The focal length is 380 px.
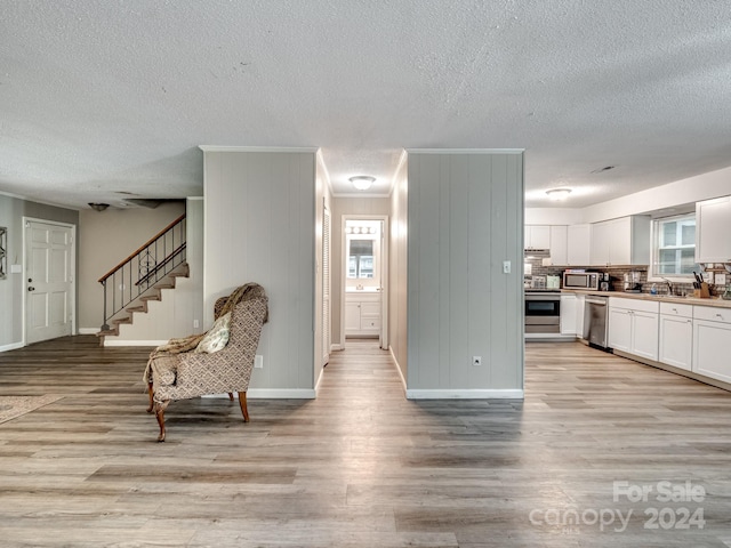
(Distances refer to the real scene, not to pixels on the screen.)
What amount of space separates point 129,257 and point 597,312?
315 inches

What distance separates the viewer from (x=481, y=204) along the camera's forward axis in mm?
3666

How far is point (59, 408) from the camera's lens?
11.1ft

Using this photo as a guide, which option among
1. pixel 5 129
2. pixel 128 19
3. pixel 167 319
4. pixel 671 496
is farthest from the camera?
pixel 167 319

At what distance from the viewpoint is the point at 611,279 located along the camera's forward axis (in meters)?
6.72

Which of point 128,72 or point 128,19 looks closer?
point 128,19

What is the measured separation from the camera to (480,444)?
8.90 ft

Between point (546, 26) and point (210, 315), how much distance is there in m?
3.39

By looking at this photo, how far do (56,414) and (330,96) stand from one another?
347cm

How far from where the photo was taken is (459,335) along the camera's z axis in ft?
12.1

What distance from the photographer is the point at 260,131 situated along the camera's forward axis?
321 cm

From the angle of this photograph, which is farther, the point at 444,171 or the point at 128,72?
the point at 444,171

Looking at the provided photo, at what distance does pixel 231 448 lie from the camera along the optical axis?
2.66 metres

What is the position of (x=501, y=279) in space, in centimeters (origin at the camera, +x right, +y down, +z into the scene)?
(134, 5, 368)

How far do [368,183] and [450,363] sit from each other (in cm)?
246

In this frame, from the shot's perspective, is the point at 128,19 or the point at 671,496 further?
the point at 671,496

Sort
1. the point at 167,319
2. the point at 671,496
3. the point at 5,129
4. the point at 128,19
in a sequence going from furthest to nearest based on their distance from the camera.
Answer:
the point at 167,319, the point at 5,129, the point at 671,496, the point at 128,19

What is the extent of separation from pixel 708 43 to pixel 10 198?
8.51 metres

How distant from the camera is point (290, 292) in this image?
367 centimetres

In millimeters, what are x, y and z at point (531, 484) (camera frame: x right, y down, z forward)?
(976, 1238, 2211)

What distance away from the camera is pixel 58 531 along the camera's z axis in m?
1.81

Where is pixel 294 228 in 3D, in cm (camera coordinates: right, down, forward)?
(-69, -44, 366)

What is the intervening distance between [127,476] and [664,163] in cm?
558
